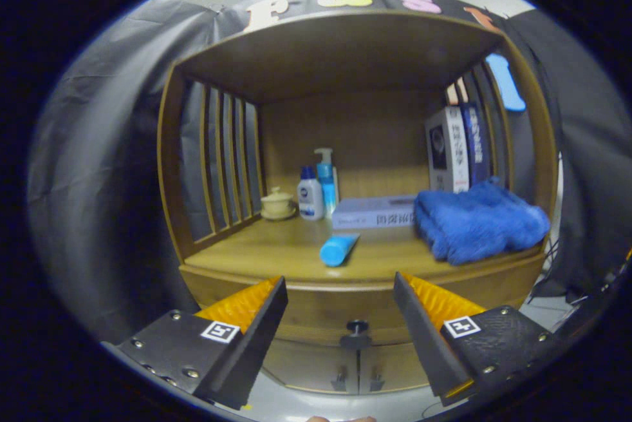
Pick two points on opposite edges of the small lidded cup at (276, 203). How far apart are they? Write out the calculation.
True span ~ 8.0 cm
Opposite edges: (261, 203), (295, 203)
Apparent span = 295 - 261 = 34 px
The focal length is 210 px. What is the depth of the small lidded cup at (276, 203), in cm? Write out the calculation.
Depth = focal length * true span / apparent span = 210 * 8.0 / 34 = 49.4 cm
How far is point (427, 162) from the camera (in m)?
0.507
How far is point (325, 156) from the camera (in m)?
0.487
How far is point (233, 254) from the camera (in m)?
0.288
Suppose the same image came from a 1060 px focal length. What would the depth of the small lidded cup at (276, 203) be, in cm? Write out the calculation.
Depth = focal length * true span / apparent span = 1060 * 8.0 / 34 = 249.4 cm
